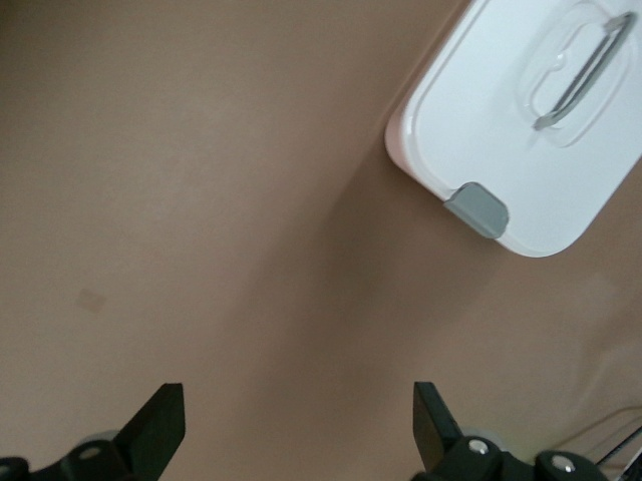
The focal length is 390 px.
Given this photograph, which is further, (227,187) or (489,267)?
(489,267)

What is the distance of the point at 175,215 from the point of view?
0.465 metres

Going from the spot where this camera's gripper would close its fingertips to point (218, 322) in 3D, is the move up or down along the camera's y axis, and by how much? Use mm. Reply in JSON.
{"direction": "down", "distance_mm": 38}

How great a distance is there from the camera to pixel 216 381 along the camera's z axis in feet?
1.708

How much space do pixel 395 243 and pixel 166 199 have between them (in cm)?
29.6

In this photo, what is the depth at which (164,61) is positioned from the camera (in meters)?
0.427

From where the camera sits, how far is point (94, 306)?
0.470m

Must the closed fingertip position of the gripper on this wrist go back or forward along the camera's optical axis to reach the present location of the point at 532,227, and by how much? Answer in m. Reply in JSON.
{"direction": "forward", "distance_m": 0.226}

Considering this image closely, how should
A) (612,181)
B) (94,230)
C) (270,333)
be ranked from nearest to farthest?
(612,181) < (94,230) < (270,333)

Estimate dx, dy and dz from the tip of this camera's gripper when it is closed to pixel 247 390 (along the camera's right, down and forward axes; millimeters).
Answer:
(-95, 138, 367)

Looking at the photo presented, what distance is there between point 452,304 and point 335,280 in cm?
18.0

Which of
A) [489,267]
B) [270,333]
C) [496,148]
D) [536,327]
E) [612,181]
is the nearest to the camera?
[496,148]

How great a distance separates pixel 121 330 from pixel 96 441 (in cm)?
42.3

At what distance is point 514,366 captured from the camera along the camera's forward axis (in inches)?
24.06

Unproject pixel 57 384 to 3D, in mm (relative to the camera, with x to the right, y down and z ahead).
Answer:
(-333, 175, 482)

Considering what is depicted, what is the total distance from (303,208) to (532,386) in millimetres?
477

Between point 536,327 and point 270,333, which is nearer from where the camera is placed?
point 270,333

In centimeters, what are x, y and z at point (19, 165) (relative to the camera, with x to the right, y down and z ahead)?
(-33.4, -8.7, 42.2)

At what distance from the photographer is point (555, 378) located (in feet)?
2.075

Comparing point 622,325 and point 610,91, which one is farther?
point 622,325

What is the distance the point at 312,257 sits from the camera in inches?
19.99

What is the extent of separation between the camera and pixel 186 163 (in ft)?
1.491

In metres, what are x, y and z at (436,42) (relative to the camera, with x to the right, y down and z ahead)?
(0.139, -0.250, 0.477)

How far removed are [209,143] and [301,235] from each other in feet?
0.515

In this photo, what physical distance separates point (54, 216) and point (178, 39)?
9.61 inches

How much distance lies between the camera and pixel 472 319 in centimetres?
57.5

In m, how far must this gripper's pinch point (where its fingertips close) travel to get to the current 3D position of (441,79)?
0.294
